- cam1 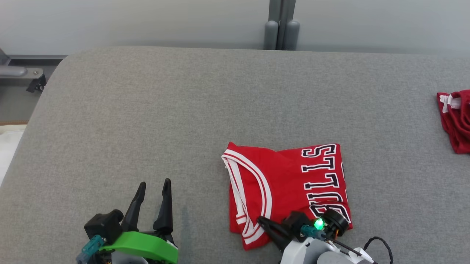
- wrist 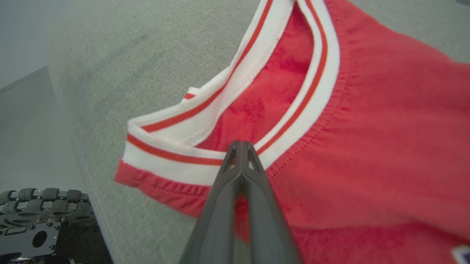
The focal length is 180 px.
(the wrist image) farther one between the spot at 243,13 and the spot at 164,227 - the spot at 243,13
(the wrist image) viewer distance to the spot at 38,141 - 60 cm
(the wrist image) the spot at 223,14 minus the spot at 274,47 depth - 8 cm
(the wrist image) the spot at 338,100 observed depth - 10 cm
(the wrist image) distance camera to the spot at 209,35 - 18 cm
